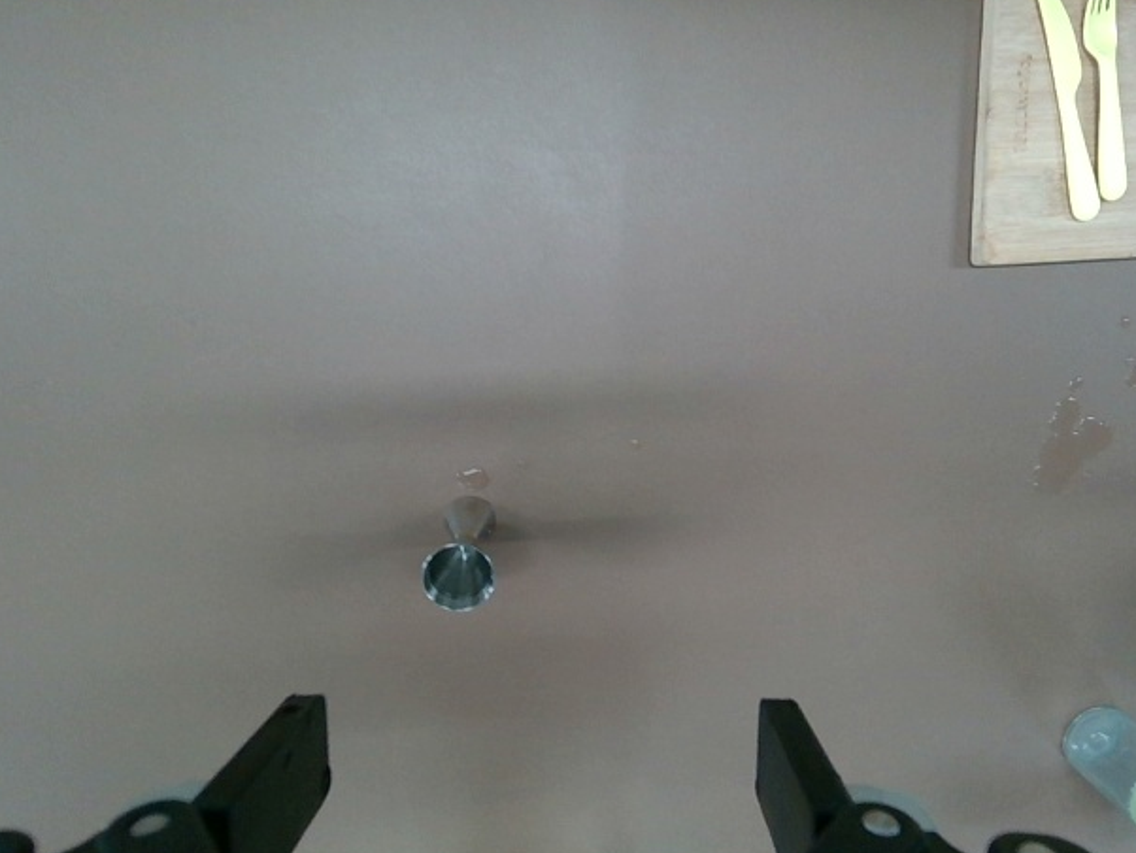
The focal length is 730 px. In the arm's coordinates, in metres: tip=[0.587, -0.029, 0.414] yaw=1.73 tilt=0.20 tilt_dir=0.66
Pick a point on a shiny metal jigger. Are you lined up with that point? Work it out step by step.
Shiny metal jigger: at (459, 574)
Spot straight below the gripper: (527, 374)
Error right in the picture ≈ -0.053 m
Error up in the picture ≈ -0.121 m
Picture right, in the arm's axes = (cos(yaw), sin(yaw)) = (cos(1.73), sin(1.73)) = (-0.159, 0.987)
Picture up, in the arm's axes = (-sin(yaw), cos(yaw)) = (-0.987, -0.159)
Move = error right × picture right + error up × picture up = -0.053 × (-0.159, 0.987) + (-0.121) × (-0.987, -0.159) = (0.128, -0.033) m
Goal = tip + move = (0.587, -0.029) + (0.128, -0.033) = (0.715, -0.062) m
Distance to move = √(0.128² + (-0.033)²) = 0.132 m
Lined up (within 0.02 m)? 0.132 ≥ 0.02, so no
